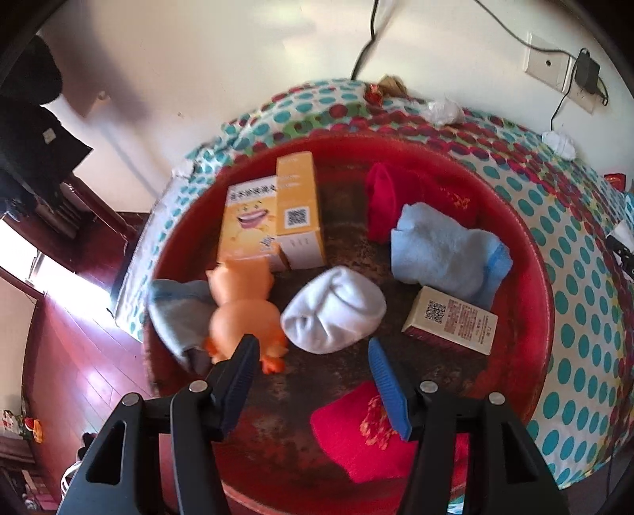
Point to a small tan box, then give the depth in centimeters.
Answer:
[452, 323], 13.5 centimeters

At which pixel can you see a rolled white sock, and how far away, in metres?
(335, 314), 0.134 metres

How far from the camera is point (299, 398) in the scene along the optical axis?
157 mm

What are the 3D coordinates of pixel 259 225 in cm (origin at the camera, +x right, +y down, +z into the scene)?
(-4.3, -3.9, 19.0)

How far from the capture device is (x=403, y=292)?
0.586ft

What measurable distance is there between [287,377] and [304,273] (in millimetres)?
84

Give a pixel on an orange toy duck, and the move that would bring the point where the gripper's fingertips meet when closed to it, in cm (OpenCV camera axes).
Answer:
(241, 312), offset (-4.5, -1.0, 1.7)

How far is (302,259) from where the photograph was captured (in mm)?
186

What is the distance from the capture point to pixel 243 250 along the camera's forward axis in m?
0.183

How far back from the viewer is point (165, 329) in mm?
143

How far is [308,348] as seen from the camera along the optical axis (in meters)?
0.142

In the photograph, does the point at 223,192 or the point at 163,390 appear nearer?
the point at 163,390

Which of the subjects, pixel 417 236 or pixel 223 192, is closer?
pixel 417 236

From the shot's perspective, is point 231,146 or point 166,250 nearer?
point 166,250

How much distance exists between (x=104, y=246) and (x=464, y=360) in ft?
6.240

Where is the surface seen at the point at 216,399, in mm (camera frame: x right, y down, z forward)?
(-32, 42, 68)

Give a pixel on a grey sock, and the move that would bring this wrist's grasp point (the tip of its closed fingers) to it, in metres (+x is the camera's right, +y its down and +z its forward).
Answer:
(174, 312), offset (-0.098, -0.007, 0.020)

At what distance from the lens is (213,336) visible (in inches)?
5.78

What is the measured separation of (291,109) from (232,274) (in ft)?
0.882

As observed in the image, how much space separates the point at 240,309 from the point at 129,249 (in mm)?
526

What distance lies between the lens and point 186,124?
0.494 meters

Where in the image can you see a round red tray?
(531, 253)

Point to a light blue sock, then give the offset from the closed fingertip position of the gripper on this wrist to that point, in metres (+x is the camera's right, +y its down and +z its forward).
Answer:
(443, 246), offset (0.081, -0.052, 0.005)
